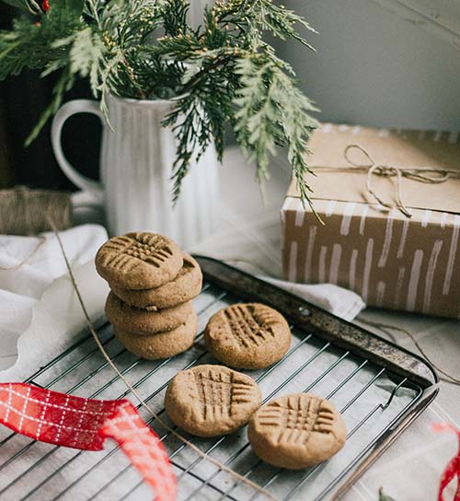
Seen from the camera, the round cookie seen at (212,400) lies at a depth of 28.7 inches.
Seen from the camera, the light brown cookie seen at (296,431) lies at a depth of 27.4 inches.
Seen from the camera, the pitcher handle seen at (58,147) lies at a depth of 35.0 inches.
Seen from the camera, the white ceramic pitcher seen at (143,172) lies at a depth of 33.7 inches.
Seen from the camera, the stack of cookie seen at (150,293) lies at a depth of 29.3 inches.
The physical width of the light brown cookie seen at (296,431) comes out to 2.6 inches.
